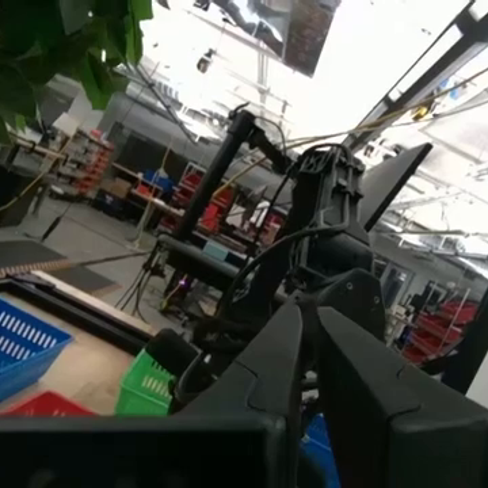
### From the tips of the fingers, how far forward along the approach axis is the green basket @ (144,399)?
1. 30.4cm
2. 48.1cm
1

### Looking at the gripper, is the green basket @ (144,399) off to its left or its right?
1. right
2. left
2

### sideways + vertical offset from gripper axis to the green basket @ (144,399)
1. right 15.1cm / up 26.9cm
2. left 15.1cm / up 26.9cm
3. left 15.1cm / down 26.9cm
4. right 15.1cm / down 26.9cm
3

